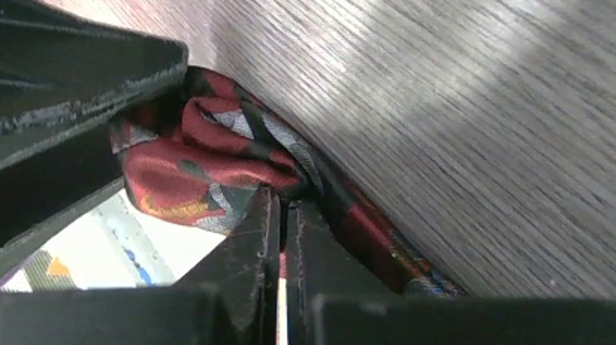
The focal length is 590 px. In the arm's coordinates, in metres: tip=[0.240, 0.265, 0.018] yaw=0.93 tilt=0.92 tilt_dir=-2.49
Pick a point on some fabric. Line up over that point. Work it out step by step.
Fabric: at (196, 150)
Spot straight below the gripper: (314, 192)
Offset right in the picture ≈ -0.021 m
Offset up in the picture ≈ 0.012 m
Picture right, in the arm's axes = (cos(yaw), sin(yaw)) = (cos(0.93), sin(0.93)) = (0.598, 0.802)
Picture up, in the arm's axes = (-sin(yaw), cos(yaw)) = (-0.802, 0.598)
Move = offset right × picture right + offset up × picture up = -0.021 × (0.598, 0.802) + 0.012 × (-0.802, 0.598) = (-0.022, -0.010) m
Target = tip + move = (0.240, 0.265) + (-0.022, -0.010) = (0.218, 0.255) m
Length of the move = √((-0.022)² + (-0.010)²) = 0.024 m
Lined up already (within 0.02 m)? 0.024 ≥ 0.02, so no
